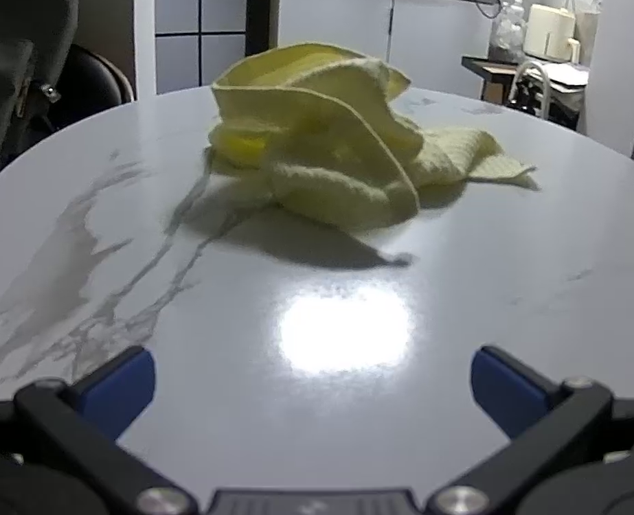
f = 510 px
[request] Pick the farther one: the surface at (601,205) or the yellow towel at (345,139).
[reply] surface at (601,205)
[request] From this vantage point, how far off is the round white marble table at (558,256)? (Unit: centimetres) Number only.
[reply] 26.9
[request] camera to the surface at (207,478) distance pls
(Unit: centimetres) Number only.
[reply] 14.6
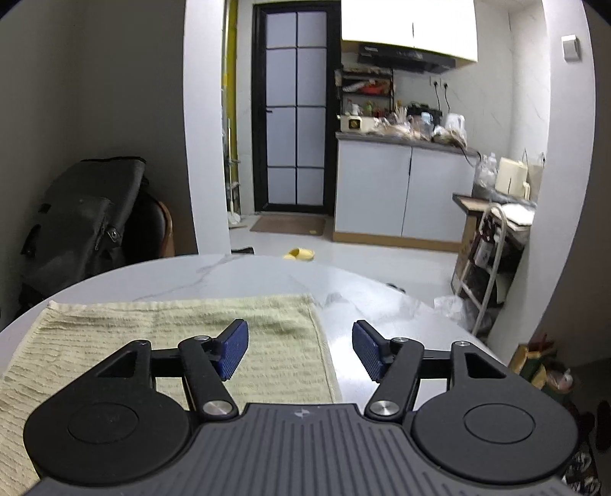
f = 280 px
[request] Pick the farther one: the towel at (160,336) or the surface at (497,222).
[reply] surface at (497,222)
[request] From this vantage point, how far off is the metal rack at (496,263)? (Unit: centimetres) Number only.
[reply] 93.1
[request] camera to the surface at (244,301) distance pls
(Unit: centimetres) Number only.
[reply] 29.0
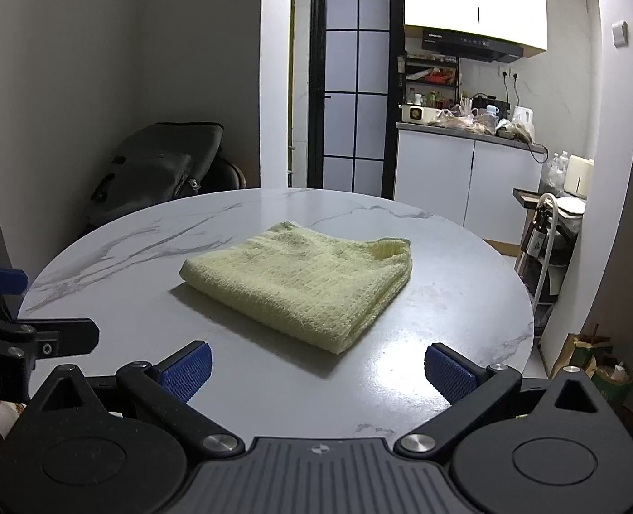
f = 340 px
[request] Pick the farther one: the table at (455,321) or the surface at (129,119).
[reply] surface at (129,119)
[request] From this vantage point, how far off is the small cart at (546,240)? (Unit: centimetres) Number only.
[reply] 109.8
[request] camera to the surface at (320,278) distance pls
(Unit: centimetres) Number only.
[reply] 28.6
